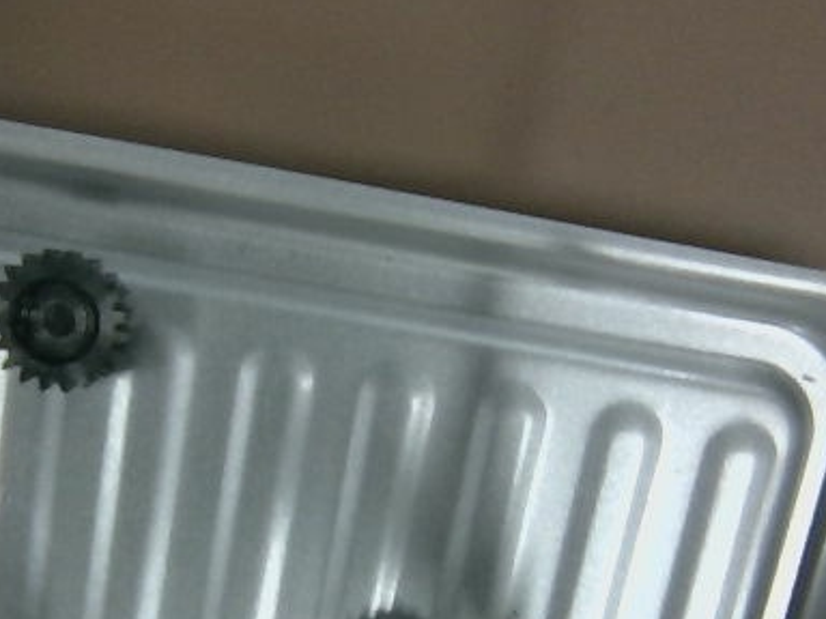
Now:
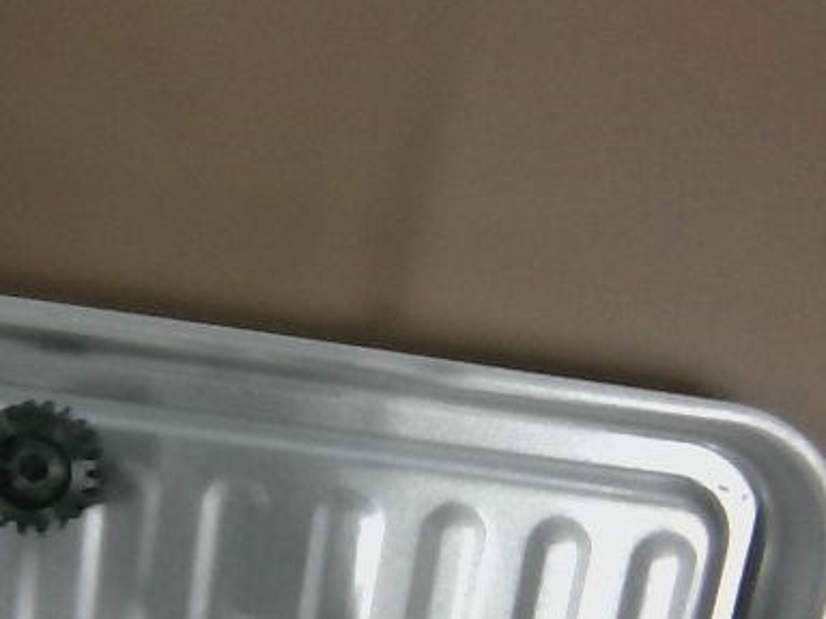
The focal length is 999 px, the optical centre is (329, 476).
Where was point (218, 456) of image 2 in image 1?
[258, 322]
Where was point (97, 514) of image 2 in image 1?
[126, 381]
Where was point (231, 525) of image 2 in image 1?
[269, 398]
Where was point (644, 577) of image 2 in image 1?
[718, 472]
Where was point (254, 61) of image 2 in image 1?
out of view
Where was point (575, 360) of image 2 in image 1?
[650, 229]
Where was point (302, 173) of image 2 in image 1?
[359, 9]
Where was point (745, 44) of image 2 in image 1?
out of view
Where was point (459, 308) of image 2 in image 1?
[525, 167]
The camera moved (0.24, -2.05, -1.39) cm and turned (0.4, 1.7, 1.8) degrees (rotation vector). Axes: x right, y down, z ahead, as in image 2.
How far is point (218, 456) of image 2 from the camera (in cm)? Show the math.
In image 1: (258, 322)
Lens distortion: small
With the camera's turn undone = (258, 322) rotated by (-0.4, -1.7, -1.8) degrees = (224, 332)
Disparity in y = 332 - 456 = -124 px
Pixels from centre = 332 - 476 = -144 px
Depth = (focal length * move down - pixels from centre * move ahead) / disparity = (999 * (-2.05) - (-144) * (-1.39)) / (-124) = (-2047.95 - 200.16) / (-124) = -2248.11 / (-124) = 18.1 cm
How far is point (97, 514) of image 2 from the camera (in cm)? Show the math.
In image 1: (126, 381)
Lens distortion: small
With the camera's turn undone = (126, 381) rotated by (-0.4, -1.7, -1.8) degrees = (92, 394)
Disparity in y = 394 - 514 = -120 px
Pixels from centre = 394 - 476 = -82 px
Depth = (focal length * move down - pixels from centre * move ahead) / disparity = (999 * (-2.05) - (-82) * (-1.39)) / (-120) = (-2047.95 - 113.98) / (-120) = -2161.93 / (-120) = 18.0 cm
